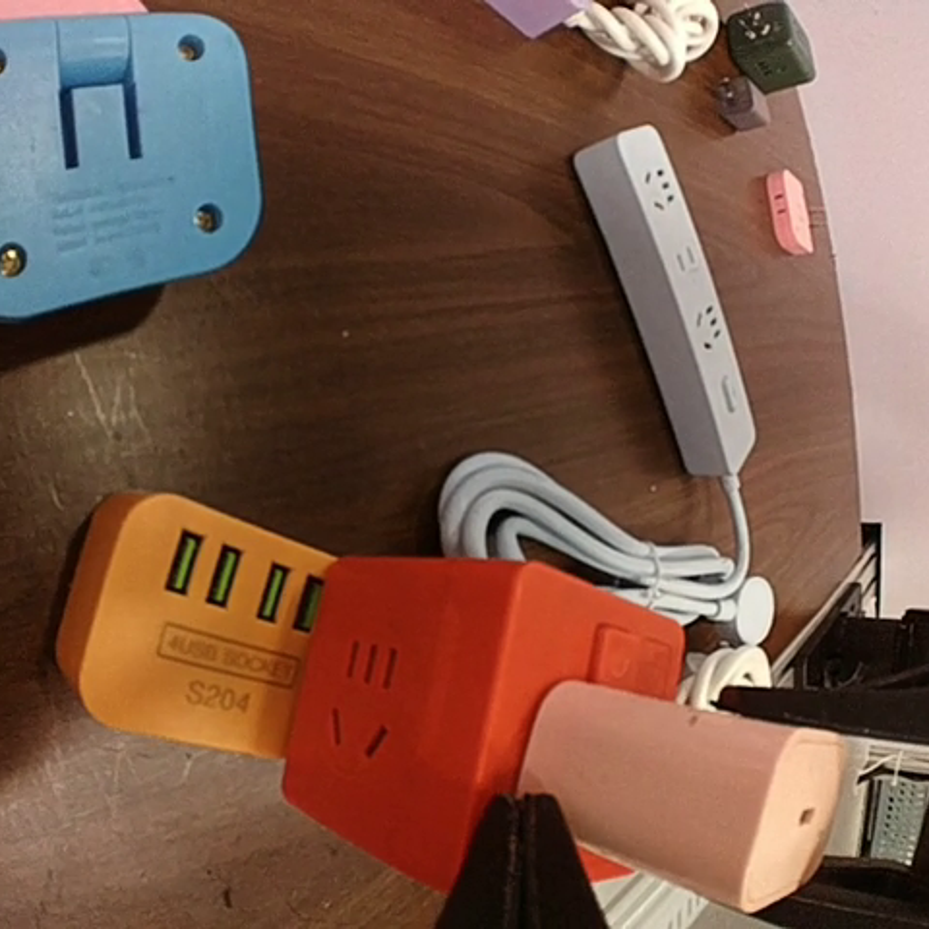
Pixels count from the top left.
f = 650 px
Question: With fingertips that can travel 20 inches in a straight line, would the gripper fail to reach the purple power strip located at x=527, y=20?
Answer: No.

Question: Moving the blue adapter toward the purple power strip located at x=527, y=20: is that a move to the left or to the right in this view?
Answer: Right.

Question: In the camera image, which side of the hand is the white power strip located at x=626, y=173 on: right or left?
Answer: Right.

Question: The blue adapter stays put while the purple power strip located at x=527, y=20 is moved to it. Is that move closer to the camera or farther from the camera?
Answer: Closer.

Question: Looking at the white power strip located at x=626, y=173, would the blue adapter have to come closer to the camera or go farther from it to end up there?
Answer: Farther.

